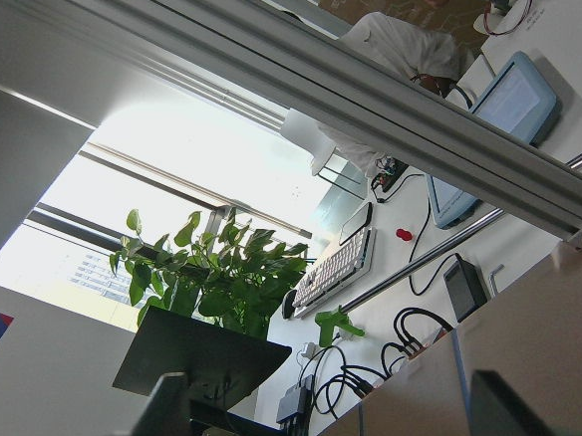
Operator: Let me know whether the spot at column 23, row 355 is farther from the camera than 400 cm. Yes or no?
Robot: No
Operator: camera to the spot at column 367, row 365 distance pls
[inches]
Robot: About 37.4 in
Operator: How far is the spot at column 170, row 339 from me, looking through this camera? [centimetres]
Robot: About 100.3 cm
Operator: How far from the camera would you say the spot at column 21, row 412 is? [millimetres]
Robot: About 2146 mm
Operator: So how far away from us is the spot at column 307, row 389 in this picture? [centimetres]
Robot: About 114.8 cm
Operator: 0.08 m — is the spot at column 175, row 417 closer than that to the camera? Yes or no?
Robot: No
